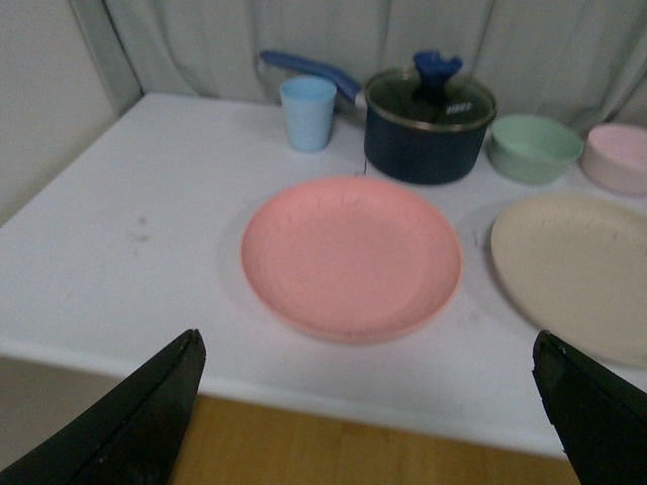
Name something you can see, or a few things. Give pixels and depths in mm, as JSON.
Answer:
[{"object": "beige plate", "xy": [576, 268], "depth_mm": 432}, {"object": "pink plate", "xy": [350, 254], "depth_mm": 448}]

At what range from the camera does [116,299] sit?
40.0 cm

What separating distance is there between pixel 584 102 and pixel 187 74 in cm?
61.4

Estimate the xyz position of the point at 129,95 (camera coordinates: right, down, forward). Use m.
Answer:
(-0.323, -0.256, 0.670)

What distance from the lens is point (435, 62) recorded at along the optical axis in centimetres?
49.2

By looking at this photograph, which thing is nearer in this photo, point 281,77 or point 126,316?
point 126,316

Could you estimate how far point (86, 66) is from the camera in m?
0.571

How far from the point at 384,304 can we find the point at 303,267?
94 mm

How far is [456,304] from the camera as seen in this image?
402 mm

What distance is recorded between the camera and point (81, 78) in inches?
22.33

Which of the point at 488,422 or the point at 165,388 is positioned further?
the point at 488,422

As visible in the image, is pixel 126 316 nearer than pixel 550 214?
Yes

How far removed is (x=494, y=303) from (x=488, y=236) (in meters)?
0.099

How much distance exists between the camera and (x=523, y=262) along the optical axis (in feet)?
1.429

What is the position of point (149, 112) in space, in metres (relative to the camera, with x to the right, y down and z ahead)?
(-0.286, -0.223, 0.660)

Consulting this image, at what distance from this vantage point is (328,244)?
1.497 ft

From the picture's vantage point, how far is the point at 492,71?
562 mm

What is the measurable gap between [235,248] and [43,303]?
194 mm
